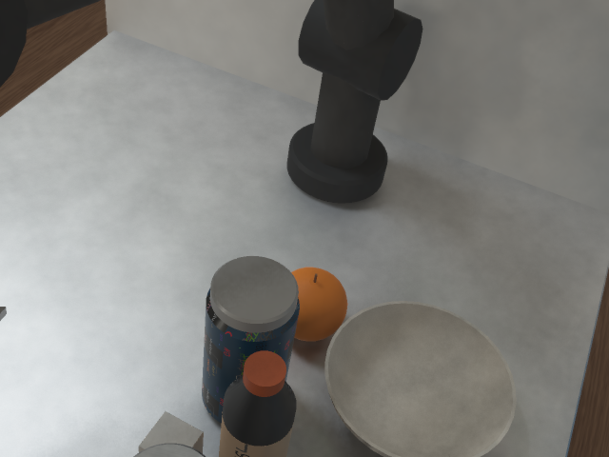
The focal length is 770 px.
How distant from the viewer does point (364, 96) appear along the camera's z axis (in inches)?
31.79

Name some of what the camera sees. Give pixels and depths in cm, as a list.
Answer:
- jar (245, 322): 56.3 cm
- bottle (258, 409): 54.6 cm
- bowl (419, 382): 72.2 cm

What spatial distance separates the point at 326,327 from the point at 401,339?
0.080 m

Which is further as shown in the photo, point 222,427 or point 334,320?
point 334,320

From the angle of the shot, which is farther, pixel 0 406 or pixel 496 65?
pixel 496 65

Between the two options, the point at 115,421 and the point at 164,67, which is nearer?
the point at 115,421

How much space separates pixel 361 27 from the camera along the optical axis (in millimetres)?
726

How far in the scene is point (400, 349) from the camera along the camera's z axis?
73.8 cm

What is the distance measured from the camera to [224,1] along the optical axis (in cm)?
97.3

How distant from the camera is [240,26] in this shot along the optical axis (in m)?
0.986

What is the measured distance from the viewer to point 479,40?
862 mm

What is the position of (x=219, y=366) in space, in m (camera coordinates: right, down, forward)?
(-0.067, 0.109, 0.610)

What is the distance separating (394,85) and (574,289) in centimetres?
29.5

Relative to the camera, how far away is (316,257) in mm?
823

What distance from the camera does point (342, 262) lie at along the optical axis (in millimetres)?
823

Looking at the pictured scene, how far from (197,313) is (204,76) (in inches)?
15.71

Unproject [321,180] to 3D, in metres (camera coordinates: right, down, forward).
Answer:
(0.019, -0.054, 0.863)

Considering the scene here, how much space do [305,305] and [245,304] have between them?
0.448 feet
